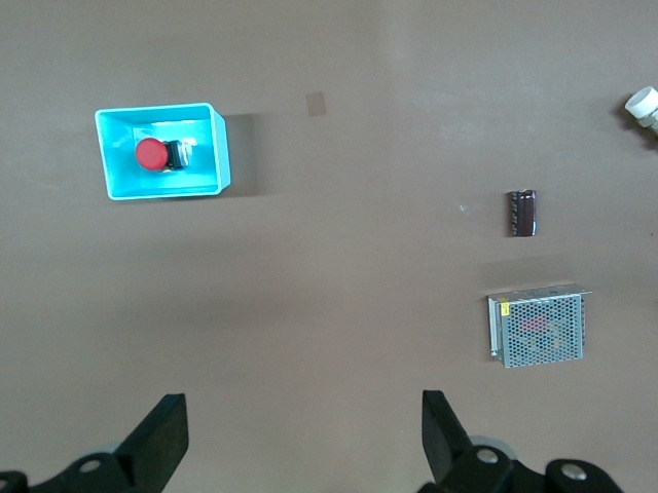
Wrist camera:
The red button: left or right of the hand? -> left
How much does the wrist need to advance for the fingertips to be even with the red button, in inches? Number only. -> 12.8
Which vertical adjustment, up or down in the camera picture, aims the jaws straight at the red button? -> up
